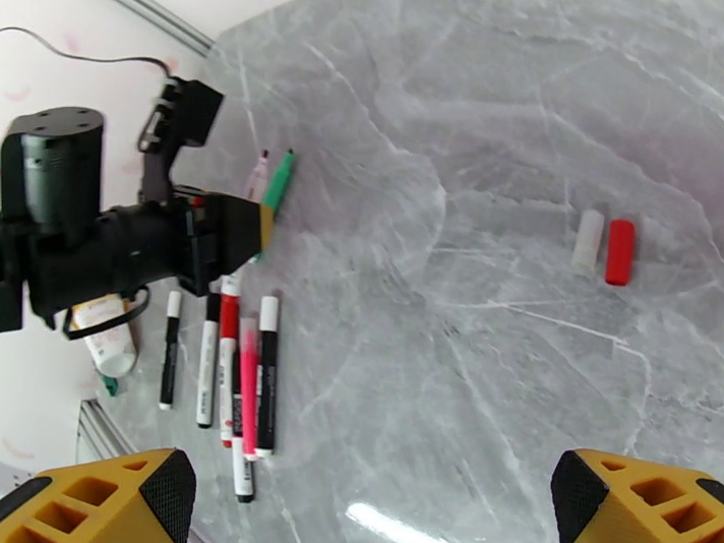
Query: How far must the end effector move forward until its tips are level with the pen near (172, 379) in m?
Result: About 0.288m, forward only.
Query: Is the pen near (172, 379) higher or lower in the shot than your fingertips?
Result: In the shot, the pen near (172, 379) appears higher than the fingertips.
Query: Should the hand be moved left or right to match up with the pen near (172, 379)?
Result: Looks like left.
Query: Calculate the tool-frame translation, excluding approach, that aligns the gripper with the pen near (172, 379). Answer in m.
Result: You'd move 0.236m left and 0.241m down.
